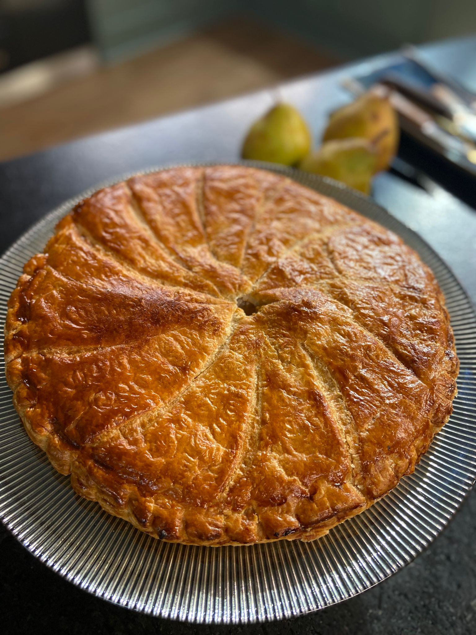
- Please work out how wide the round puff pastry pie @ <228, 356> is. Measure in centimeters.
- 28.7 cm
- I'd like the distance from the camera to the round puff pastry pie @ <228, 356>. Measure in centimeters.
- 47.2 cm
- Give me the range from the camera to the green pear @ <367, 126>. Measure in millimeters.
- 682 mm
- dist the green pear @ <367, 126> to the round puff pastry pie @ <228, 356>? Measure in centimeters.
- 31.7 cm
